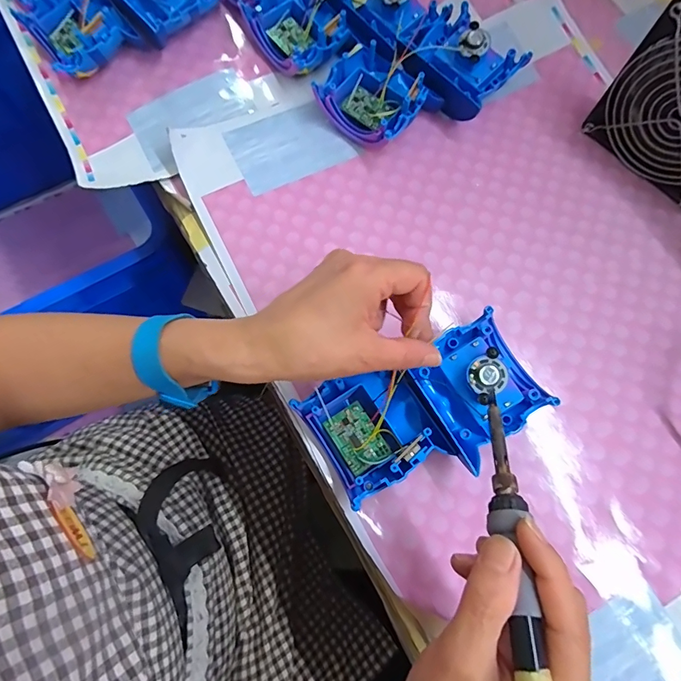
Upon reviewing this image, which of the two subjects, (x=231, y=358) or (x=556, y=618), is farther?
(x=231, y=358)

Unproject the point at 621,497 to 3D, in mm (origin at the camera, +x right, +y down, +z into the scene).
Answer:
(202, 113, 310)

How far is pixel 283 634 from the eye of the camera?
0.45 meters

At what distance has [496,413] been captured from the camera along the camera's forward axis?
0.26 metres

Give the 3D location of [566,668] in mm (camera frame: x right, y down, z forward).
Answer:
(95, 137, 180)

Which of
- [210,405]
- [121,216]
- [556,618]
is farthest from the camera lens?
[121,216]

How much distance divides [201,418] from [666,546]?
455 millimetres

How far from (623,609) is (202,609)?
0.32 meters

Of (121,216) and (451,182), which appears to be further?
(121,216)

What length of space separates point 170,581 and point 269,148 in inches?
15.03

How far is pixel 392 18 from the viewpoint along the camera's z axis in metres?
0.40

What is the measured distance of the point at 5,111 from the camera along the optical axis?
27.57 inches

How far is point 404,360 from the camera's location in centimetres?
26.2

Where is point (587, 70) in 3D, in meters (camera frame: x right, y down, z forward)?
(0.239, -0.262, 0.418)

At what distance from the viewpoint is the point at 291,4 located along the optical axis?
0.40 m

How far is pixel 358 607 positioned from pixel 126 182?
1.691 ft

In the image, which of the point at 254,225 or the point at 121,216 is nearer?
the point at 254,225

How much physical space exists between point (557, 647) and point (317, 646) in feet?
1.19

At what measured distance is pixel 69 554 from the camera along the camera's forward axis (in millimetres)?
217

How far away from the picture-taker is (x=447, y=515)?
30.5 centimetres

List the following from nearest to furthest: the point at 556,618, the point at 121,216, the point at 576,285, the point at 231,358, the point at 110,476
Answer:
the point at 556,618 → the point at 231,358 → the point at 576,285 → the point at 110,476 → the point at 121,216

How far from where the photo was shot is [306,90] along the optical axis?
40.4 cm

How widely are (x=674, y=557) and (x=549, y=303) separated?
0.20 m
